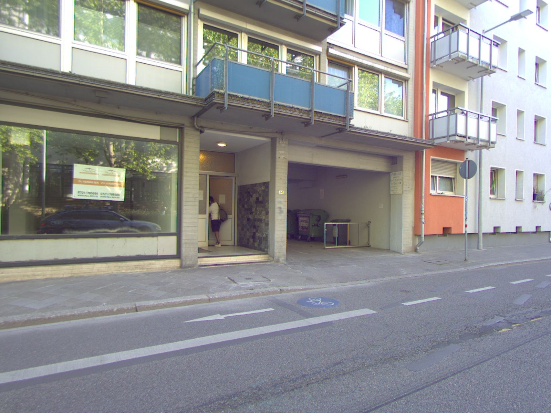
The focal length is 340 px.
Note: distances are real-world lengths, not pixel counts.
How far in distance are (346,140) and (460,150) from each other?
5960 millimetres

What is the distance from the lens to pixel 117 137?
7.70 meters

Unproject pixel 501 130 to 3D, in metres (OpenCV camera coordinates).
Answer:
(10.16, -3.30, 15.32)

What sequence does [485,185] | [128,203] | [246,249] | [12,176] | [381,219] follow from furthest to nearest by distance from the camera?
[128,203] > [485,185] > [381,219] > [12,176] > [246,249]

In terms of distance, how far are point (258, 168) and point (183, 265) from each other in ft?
11.9

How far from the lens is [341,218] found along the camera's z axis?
14216mm

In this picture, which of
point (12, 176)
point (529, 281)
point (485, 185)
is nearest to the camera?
point (529, 281)

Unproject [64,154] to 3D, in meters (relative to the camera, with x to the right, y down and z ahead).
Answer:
(-8.15, -1.94, 13.06)

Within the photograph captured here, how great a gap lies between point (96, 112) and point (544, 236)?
21094mm

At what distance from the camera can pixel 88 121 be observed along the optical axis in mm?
7227

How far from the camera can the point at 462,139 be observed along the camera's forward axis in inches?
466

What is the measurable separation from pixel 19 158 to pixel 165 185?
554 centimetres

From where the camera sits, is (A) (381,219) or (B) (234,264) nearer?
(B) (234,264)

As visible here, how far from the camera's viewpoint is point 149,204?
11270 mm

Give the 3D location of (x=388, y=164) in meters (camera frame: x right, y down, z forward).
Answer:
(4.17, -1.49, 12.58)

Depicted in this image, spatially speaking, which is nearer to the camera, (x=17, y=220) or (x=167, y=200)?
(x=167, y=200)

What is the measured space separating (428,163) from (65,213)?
18.5 metres

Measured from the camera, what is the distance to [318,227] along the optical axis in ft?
50.7

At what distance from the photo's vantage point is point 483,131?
490 inches

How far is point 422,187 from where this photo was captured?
12452 mm

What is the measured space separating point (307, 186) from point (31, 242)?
40.9ft

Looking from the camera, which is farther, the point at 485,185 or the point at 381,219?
the point at 485,185

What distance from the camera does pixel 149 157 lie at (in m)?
10.9
